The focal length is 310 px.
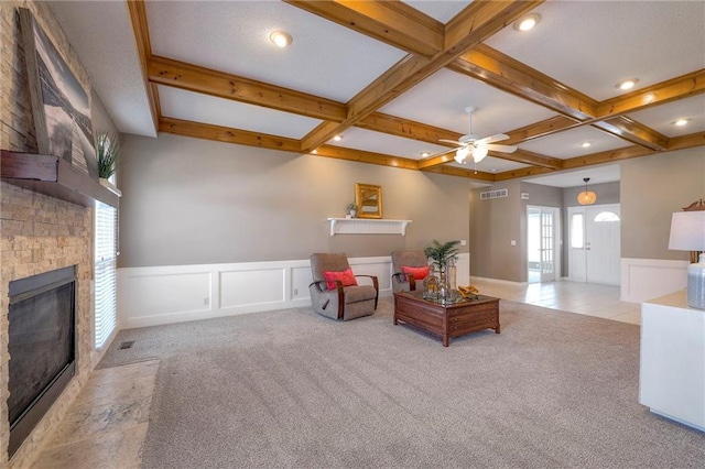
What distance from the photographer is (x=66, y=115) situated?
6.56ft

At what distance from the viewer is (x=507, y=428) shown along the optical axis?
1.97 m

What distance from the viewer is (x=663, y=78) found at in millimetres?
3209

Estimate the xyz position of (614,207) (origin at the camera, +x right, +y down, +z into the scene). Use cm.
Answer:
(648, -67, 768)

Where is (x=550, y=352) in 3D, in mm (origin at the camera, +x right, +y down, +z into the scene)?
(2051, 1228, 3215)

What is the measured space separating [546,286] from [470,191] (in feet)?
10.2

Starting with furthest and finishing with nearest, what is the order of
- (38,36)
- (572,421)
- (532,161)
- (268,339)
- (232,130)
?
(532,161), (232,130), (268,339), (572,421), (38,36)

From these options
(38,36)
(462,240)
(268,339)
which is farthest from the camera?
(462,240)

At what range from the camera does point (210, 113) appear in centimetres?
410

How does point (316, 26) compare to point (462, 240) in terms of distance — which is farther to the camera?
point (462, 240)

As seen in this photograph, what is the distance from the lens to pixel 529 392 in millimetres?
2416

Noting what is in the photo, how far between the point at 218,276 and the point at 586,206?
907 cm

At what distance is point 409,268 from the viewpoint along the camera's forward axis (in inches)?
225

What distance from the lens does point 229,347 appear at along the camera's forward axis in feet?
11.1

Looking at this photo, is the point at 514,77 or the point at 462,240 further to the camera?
the point at 462,240

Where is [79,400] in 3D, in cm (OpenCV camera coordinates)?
(-205, 124, 233)

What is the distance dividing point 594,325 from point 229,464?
4669mm

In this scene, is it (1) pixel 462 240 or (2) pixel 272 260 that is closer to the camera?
(2) pixel 272 260

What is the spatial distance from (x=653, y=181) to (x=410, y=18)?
5723mm

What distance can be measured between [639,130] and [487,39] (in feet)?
12.2

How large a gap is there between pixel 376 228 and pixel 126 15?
4.69 m

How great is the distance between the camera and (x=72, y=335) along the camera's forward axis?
2.33m
